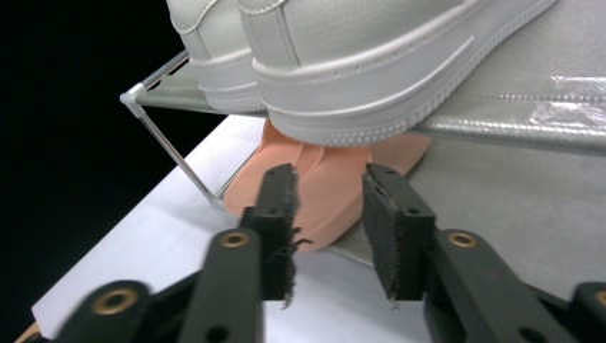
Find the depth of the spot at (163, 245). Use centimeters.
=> 43.5cm
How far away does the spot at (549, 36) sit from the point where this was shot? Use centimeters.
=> 15.3cm
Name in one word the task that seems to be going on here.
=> Organizing
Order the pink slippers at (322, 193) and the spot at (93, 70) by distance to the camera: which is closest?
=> the pink slippers at (322, 193)
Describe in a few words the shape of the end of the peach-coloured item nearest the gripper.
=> Broad and rounded
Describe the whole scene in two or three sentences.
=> A dark two-fingered gripper reaches toward peach-pink footwear on the lower level of a small rack. White shoes with ridged soles sit on the grey shelf above. The rack stands against a pale surface, with a black area at the upper left.
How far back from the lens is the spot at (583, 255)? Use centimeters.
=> 24.0cm
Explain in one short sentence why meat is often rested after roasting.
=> Resting helps the meat keep more of its juices when it is cut.
